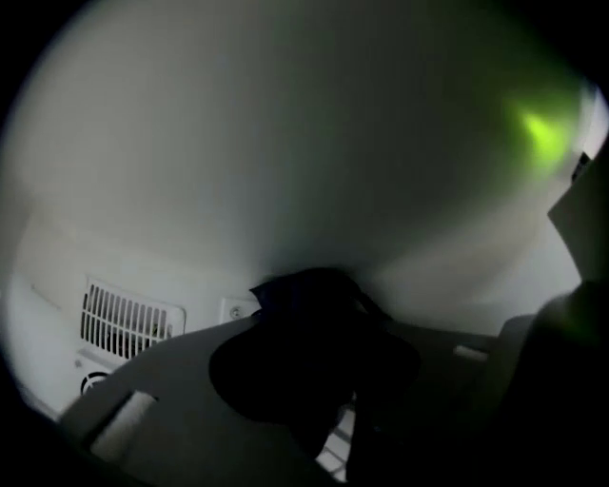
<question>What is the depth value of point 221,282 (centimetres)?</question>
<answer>Approximately 8.7 centimetres.</answer>
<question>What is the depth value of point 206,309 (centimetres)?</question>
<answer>Approximately 8.5 centimetres.</answer>
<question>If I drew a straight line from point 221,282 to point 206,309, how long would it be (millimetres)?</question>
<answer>I'd say 27 millimetres.</answer>
